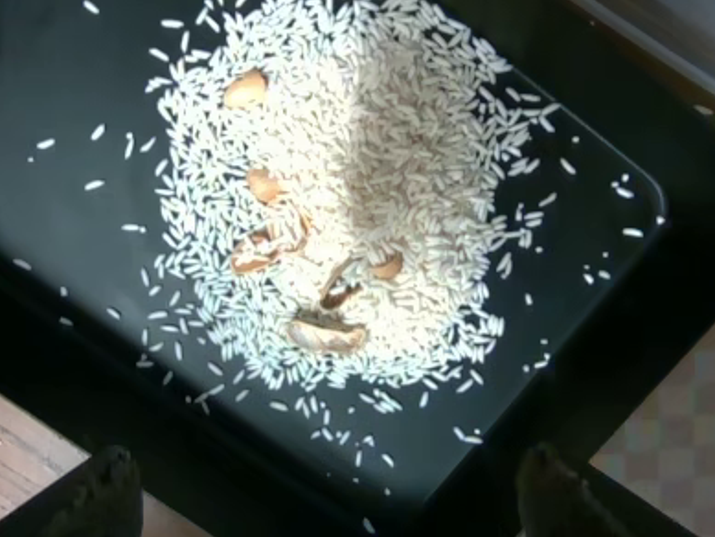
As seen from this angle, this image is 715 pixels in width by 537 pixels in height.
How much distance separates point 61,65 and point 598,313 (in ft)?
0.67

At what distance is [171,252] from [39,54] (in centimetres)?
8.0

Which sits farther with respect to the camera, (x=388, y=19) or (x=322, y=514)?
(x=322, y=514)

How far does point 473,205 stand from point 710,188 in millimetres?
71

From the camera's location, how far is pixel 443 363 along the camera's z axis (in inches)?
8.58

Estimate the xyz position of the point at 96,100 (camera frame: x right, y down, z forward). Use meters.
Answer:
(-0.089, -0.057, 0.197)

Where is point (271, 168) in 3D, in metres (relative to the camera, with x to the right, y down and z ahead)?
(-0.030, -0.034, 0.201)

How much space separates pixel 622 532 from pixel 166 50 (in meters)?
0.19

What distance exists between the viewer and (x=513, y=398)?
0.727 ft

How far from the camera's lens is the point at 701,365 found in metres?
0.22

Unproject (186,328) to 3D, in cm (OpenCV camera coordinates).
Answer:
(-6.2, 2.2, 21.3)

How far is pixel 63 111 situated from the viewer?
0.20 metres

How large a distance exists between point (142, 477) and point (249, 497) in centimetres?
4.3

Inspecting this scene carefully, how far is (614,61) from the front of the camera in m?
0.17

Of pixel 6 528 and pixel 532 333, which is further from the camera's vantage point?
pixel 532 333

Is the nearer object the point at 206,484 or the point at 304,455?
the point at 206,484

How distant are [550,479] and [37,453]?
21.3cm

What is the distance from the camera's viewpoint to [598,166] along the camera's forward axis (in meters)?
0.20

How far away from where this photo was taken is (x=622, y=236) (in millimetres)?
211

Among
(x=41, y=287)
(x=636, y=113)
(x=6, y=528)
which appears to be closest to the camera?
(x=6, y=528)

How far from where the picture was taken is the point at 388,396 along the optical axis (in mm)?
220

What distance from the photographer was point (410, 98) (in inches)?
7.77

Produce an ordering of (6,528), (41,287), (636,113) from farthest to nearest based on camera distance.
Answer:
(41,287) → (636,113) → (6,528)
